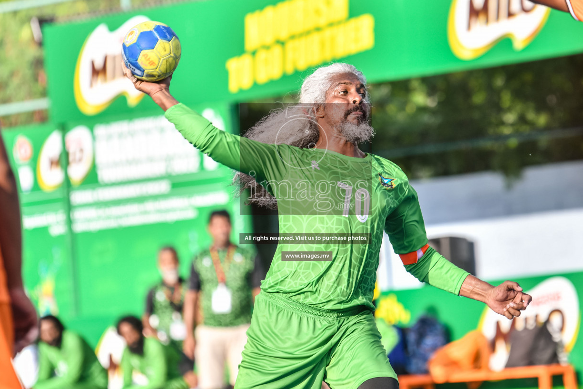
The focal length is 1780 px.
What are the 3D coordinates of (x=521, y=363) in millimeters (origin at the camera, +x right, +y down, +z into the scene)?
(2088, 1531, 16120)

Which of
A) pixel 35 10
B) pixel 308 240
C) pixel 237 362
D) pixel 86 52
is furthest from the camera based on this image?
pixel 35 10

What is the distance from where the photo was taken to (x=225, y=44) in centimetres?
1951

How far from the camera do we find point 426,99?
3088 cm

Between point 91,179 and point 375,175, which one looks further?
point 91,179

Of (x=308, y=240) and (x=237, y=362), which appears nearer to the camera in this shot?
(x=308, y=240)

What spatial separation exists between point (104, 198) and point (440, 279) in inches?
538

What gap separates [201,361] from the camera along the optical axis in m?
16.3

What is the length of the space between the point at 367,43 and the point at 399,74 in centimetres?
58

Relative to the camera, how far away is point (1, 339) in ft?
16.2

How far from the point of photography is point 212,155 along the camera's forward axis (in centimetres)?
703

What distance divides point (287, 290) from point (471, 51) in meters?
10.1

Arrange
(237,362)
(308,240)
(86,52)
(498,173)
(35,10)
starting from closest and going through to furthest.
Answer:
1. (308,240)
2. (237,362)
3. (86,52)
4. (35,10)
5. (498,173)

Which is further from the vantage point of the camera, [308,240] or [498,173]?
[498,173]

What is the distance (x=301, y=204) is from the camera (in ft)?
24.9

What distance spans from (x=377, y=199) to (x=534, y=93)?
2186 cm

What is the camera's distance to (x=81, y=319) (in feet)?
63.1

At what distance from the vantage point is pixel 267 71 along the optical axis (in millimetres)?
19275

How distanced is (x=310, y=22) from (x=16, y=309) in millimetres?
13623

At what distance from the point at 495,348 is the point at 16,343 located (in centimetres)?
1128

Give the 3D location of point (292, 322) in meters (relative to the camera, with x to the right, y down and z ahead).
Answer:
(0.00, 0.54, 7.51)

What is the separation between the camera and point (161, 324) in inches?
701

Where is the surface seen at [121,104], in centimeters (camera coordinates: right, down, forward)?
(-195, -103, 2035)
